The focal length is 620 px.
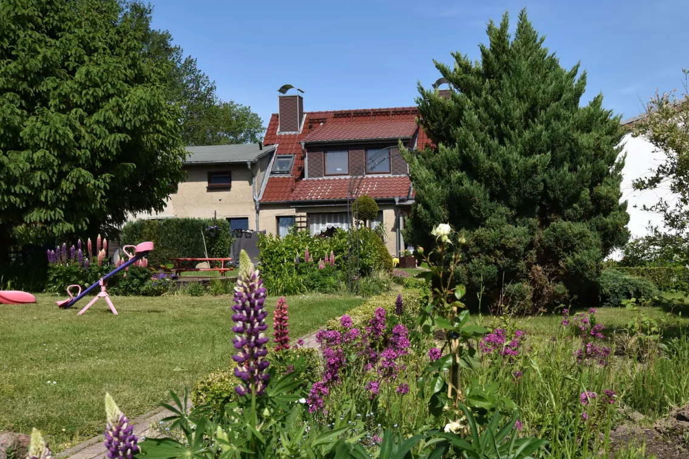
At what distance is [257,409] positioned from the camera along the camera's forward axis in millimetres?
2139

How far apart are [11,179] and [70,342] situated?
8553 millimetres

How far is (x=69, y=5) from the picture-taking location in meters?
18.7

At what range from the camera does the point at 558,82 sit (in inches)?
442

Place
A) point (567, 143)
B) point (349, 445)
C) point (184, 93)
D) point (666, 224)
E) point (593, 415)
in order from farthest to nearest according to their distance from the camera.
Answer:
point (184, 93) → point (567, 143) → point (666, 224) → point (593, 415) → point (349, 445)

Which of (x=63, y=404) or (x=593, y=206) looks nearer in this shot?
(x=63, y=404)

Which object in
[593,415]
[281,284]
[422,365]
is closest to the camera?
[593,415]

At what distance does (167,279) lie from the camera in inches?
650

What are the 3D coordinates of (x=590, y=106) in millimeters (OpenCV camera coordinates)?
(4725, -2362, 11713)

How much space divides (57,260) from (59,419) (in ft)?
40.2

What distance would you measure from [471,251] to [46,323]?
723cm

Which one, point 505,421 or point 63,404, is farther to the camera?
point 63,404

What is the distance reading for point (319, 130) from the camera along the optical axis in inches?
1197

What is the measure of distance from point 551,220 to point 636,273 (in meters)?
6.73

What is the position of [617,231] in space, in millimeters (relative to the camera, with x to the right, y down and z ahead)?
(5116, 24, 11309)

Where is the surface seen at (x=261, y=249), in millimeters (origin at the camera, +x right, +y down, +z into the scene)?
(-2155, 525, 16418)

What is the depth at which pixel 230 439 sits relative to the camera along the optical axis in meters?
1.91

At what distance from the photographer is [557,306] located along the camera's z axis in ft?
35.9

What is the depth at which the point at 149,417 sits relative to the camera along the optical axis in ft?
16.1

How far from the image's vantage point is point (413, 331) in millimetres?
3794

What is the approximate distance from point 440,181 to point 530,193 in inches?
65.0

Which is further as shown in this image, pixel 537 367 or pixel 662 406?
pixel 662 406

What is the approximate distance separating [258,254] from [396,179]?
11937 mm
